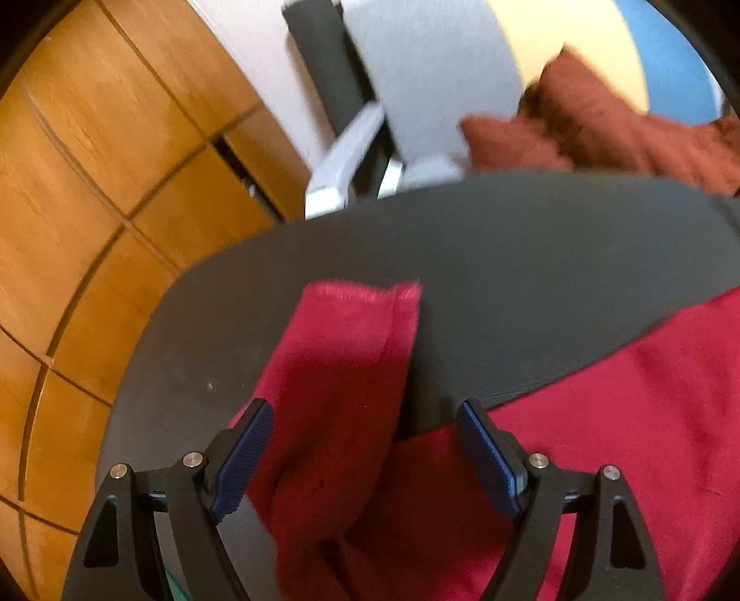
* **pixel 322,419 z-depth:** 14 cm.
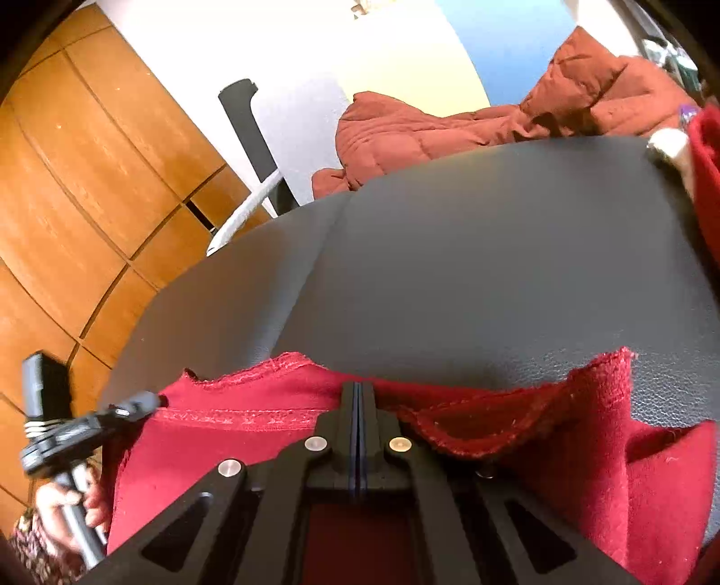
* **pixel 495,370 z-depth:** 12 cm.
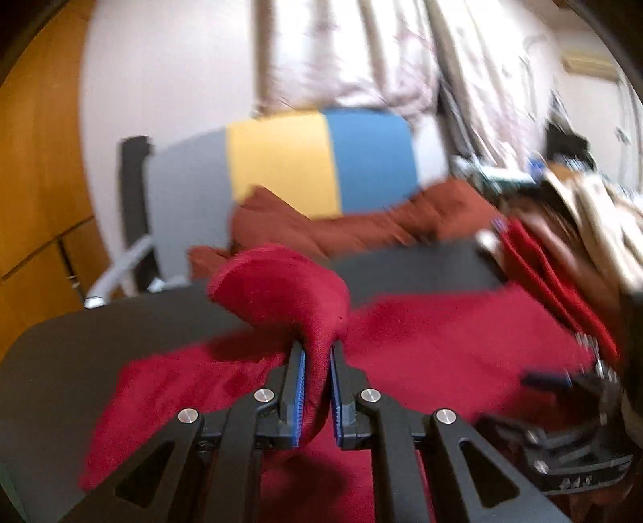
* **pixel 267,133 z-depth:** 79 cm.
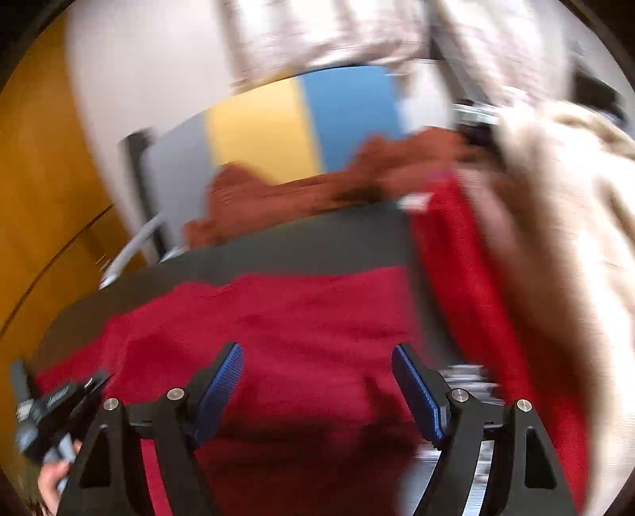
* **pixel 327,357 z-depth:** 19 cm.
